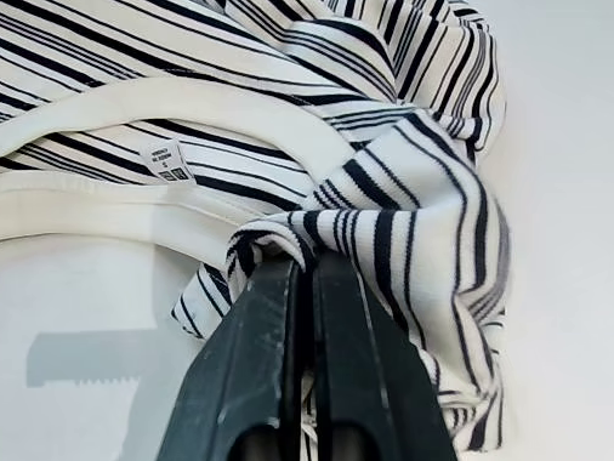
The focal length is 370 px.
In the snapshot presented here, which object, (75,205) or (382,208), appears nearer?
(382,208)

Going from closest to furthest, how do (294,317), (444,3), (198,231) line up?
(294,317), (198,231), (444,3)

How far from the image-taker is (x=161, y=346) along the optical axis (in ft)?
0.437

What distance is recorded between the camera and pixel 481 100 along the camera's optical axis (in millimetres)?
174

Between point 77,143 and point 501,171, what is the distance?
189mm

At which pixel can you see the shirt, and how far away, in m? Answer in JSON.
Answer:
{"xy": [411, 227], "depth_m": 0.084}

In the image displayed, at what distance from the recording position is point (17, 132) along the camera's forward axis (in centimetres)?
14.7

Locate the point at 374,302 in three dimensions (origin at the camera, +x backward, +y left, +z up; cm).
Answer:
(-6.9, -1.3, -1.4)

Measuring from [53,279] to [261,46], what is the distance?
0.399ft

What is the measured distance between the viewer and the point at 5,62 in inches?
6.18

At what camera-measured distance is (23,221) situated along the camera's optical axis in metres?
0.139

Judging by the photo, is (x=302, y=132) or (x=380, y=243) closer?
(x=380, y=243)

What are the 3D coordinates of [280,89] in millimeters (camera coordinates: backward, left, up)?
(-147, 10, 56)

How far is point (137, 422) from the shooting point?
123 mm

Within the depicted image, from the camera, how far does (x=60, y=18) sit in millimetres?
160

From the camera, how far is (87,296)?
13.5 cm

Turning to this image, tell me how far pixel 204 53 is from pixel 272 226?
10.5 cm

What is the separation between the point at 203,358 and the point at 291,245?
31 mm
